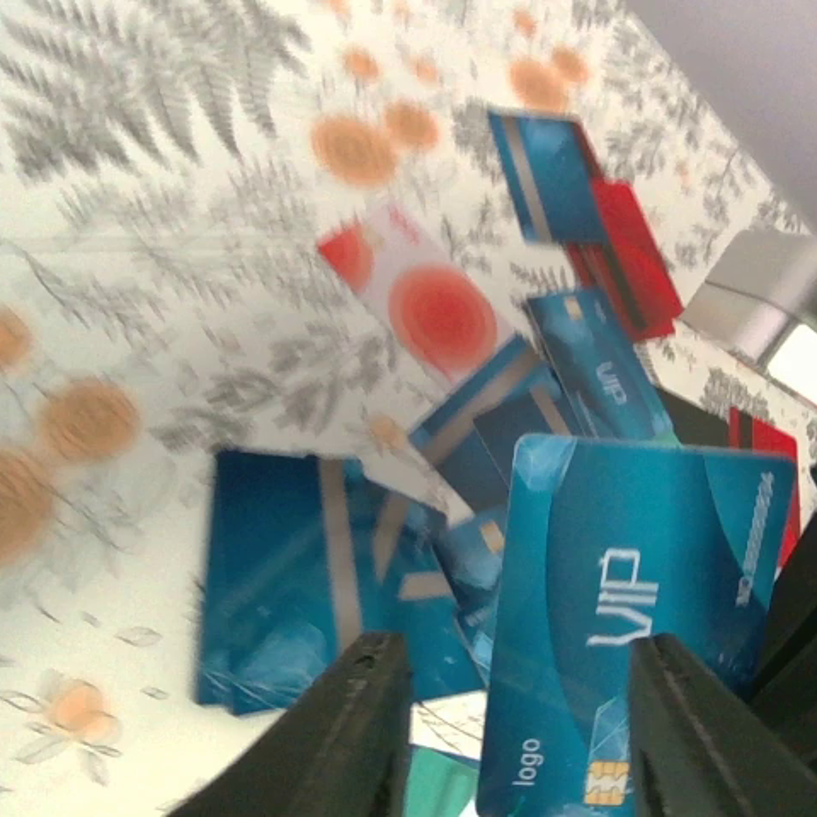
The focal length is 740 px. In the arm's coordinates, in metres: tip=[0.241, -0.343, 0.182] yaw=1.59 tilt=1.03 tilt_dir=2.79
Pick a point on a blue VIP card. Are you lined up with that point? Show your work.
Blue VIP card: at (598, 366)
Going straight down, the gripper lands at: (238, 743)
Error right in the image ≈ 0.146 m
Error up in the image ≈ 0.177 m
Image right, in the arm's axes = (cos(yaw), sin(yaw)) = (cos(1.59), sin(1.59)) = (-0.019, 1.000)
Image up, in the arm's axes = (-sin(yaw), cos(yaw)) = (-1.000, -0.019)
Move = error right · image right + error up · image up = 0.146 · (-0.019, 1.000) + 0.177 · (-1.000, -0.019) = (-0.180, 0.143) m
Goal = tip + move = (0.241, -0.343) + (-0.180, 0.143) = (0.061, -0.200) m
Distance to move = √((-0.180)² + 0.143²) = 0.230 m
Lined up (within 0.02 m)? 0.230 ≥ 0.02, so no
